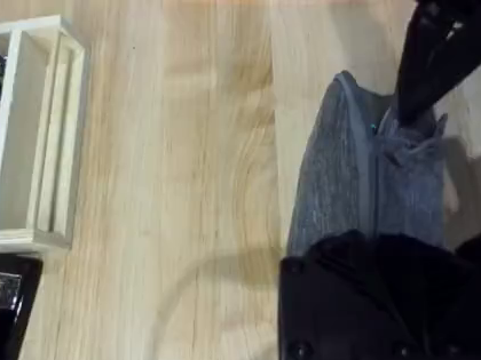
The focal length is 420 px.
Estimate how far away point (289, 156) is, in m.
0.310
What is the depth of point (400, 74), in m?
0.215
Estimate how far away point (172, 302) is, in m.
0.298
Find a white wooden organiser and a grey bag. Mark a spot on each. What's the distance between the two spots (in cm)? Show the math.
White wooden organiser: pixel (28, 212), depth ≈ 32.0 cm
Grey bag: pixel (371, 182), depth ≈ 21.8 cm
Offset across the image ≈ 23.9 cm
Depth offset = 32.0 − 21.8 = 10.2 cm
Total distance = √(offset across the image² + depth offset²) = √(23.9² + 10.2²) = 26.0 cm
